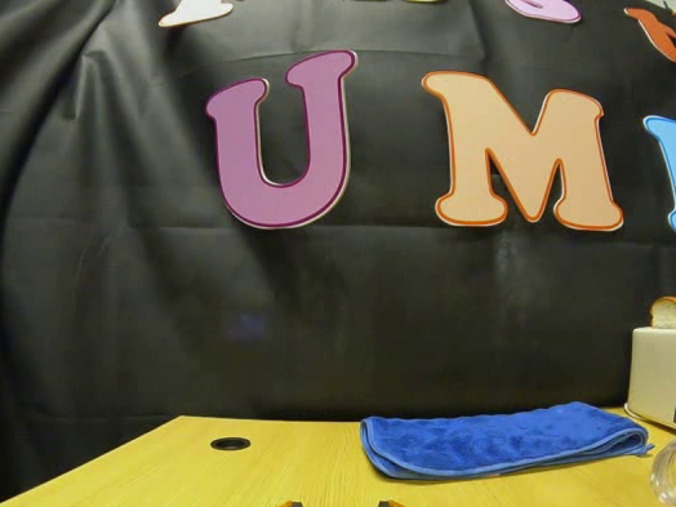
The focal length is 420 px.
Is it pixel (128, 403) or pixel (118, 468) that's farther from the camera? Probably pixel (128, 403).
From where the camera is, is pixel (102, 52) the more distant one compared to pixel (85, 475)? Yes
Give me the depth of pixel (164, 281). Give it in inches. About 24.7 inches from the camera.
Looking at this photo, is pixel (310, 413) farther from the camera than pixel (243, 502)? Yes
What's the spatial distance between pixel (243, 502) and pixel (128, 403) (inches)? roughly 15.7 inches
